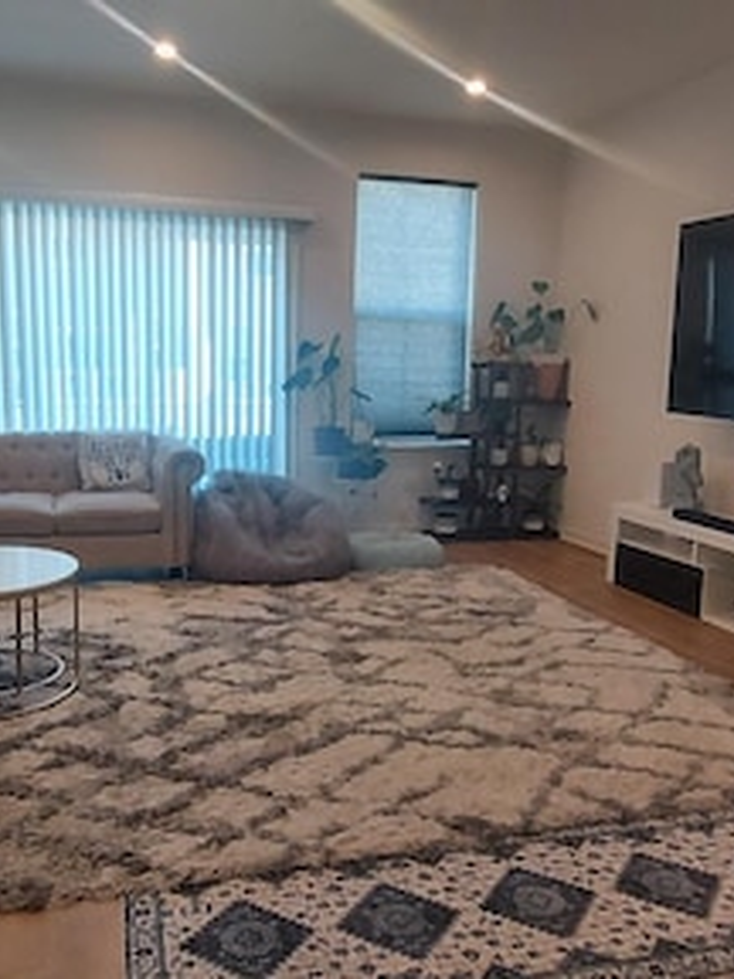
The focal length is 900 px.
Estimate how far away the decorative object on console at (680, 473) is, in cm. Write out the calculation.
Edge pixels: (682, 443), (682, 510)
True size ≈ 34.3 cm
Apparent size = 510 - 443 = 67 px
Depth = focal length × true size / apparent size = 900 × 34.3 / 67 = 460.7 cm
